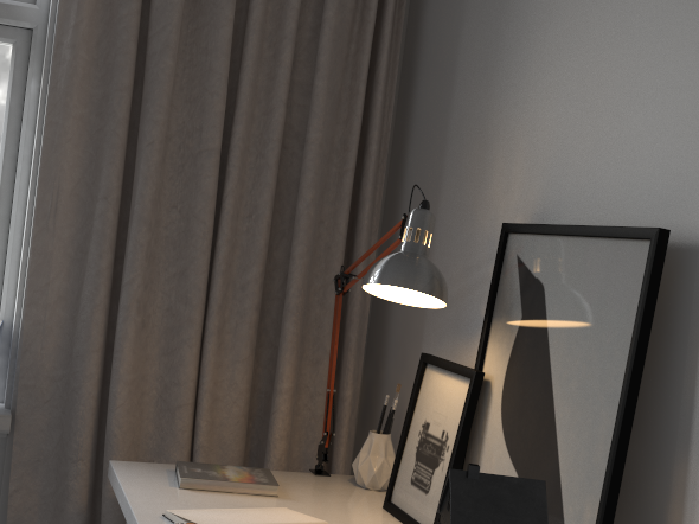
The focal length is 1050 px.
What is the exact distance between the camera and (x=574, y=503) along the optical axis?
1649 mm

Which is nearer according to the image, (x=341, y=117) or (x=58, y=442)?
(x=58, y=442)

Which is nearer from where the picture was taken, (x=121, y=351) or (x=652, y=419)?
(x=652, y=419)

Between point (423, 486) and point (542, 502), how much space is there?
2.01ft

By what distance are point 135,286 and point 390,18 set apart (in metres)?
0.91

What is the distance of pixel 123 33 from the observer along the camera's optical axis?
94.8 inches

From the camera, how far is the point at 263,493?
217 cm

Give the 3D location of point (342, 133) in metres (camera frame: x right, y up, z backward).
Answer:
(-0.02, 0.32, -2.63)

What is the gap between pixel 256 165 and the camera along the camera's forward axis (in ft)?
8.40

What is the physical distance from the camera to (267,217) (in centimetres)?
254

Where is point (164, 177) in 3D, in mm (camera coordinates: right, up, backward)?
(-442, 202, -2484)

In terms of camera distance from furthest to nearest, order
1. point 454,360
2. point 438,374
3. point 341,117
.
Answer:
point 341,117 → point 454,360 → point 438,374

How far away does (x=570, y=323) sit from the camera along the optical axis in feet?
5.75

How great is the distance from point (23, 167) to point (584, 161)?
139 cm

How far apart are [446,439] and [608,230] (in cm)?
57

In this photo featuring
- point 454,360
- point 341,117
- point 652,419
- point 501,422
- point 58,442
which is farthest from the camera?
point 341,117

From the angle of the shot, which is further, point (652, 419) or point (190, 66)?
point (190, 66)

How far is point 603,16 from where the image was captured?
187cm

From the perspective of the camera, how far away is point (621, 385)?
5.22ft

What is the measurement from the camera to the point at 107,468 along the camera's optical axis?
2.40 meters

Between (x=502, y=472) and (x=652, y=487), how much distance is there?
328 millimetres

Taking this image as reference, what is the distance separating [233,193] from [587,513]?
1227 mm

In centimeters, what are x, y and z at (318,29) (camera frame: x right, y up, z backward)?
(-8, 58, -263)
